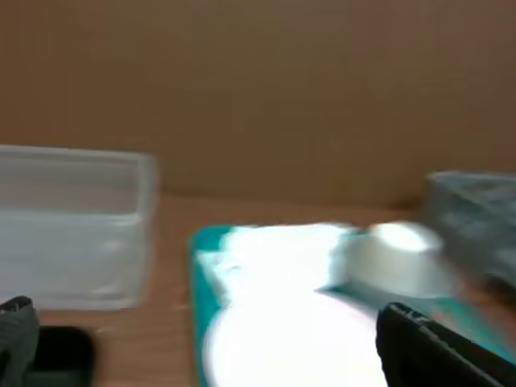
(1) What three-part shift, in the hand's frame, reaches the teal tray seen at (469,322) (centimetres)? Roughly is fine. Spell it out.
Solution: twenty-nine centimetres right / twenty-three centimetres down / twenty-two centimetres forward
